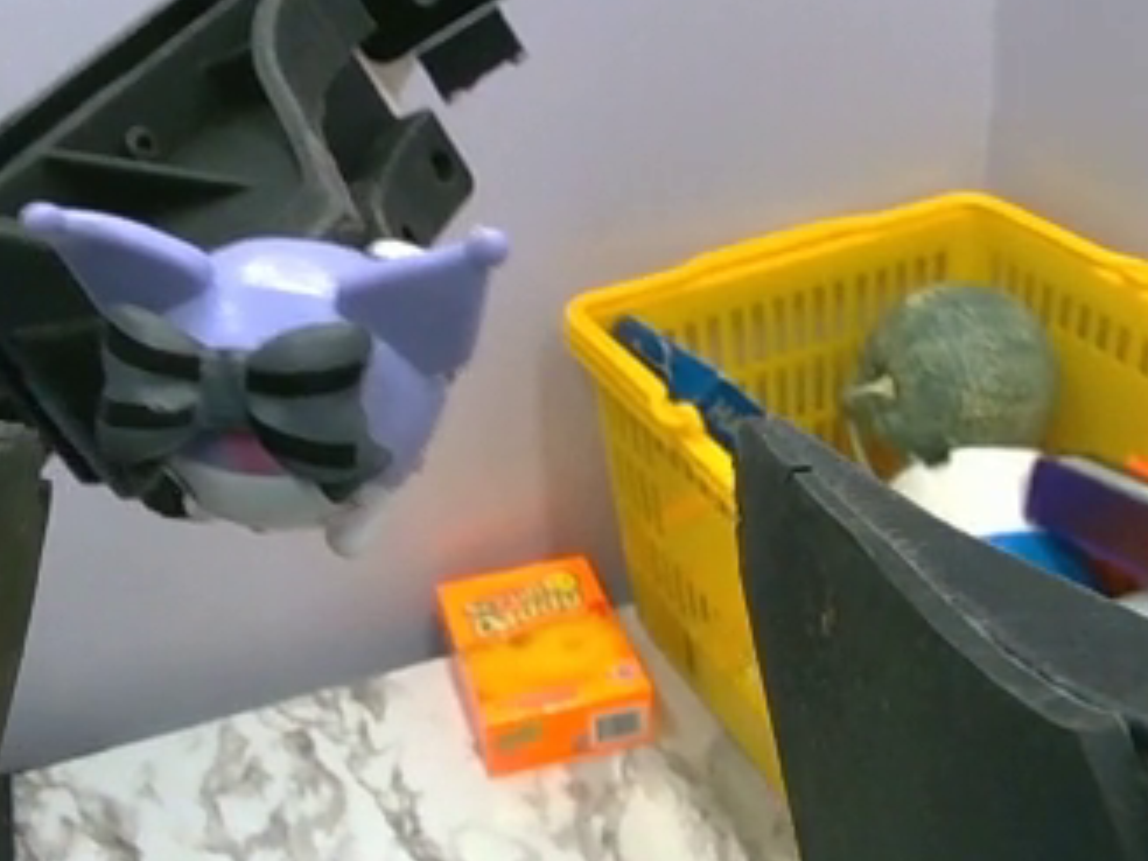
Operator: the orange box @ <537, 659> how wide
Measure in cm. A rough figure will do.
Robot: 11 cm
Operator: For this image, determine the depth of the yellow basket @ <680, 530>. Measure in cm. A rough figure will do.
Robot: 78 cm
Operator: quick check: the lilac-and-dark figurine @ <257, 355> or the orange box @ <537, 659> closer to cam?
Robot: the lilac-and-dark figurine
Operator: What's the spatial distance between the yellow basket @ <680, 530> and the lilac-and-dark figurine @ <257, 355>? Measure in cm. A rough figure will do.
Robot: 66 cm
